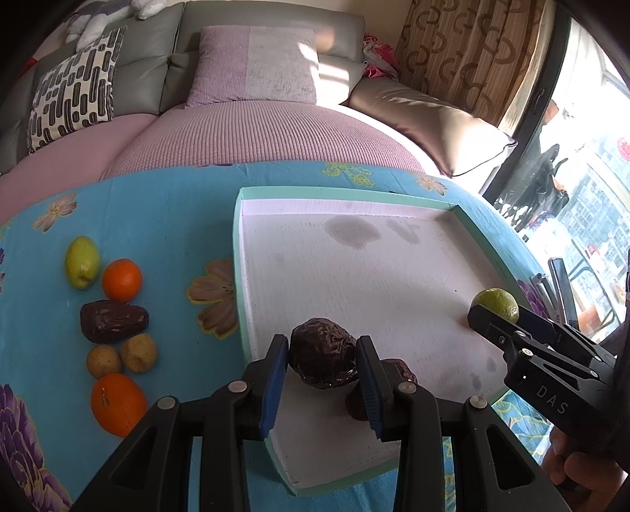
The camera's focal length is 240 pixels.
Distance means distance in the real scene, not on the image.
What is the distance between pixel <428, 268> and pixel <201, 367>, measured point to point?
about 226 mm
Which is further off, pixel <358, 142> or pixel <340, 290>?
pixel <358, 142>
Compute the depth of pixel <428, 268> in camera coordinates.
about 236 mm
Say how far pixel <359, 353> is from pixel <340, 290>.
about 88 mm
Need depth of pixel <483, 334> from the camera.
about 136 mm
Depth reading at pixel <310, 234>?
about 226 mm
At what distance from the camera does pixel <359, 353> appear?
about 108 mm
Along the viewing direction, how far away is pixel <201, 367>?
about 134 mm
